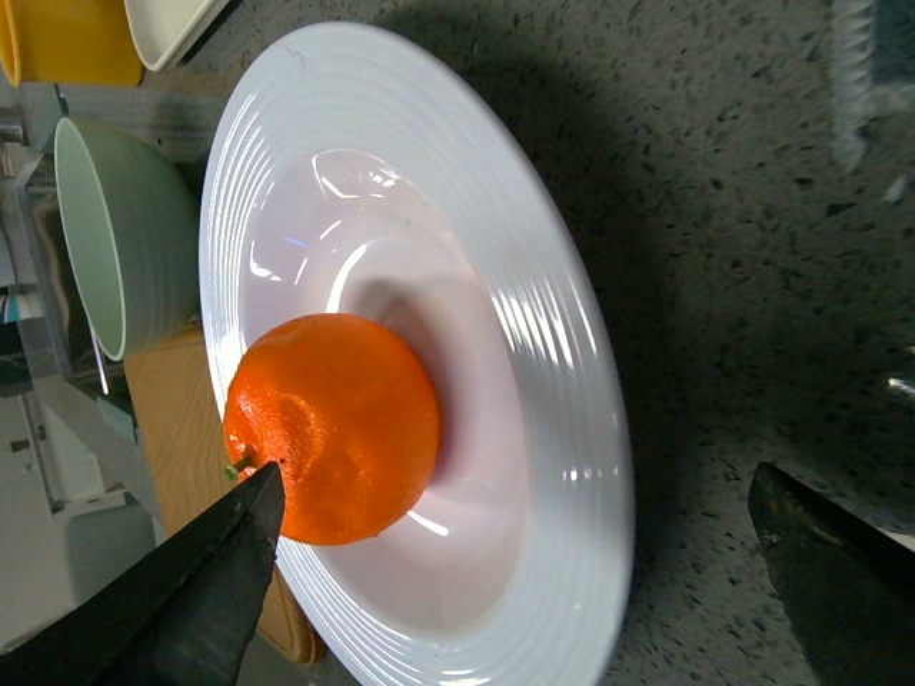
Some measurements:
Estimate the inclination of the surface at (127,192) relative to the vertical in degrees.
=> 15°
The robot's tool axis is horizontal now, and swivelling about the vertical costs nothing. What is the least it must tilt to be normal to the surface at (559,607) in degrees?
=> 84°
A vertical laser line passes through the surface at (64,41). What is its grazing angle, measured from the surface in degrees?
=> 4°
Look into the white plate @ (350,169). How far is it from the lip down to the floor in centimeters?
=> 3.1 cm
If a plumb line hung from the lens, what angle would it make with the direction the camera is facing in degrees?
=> 50°
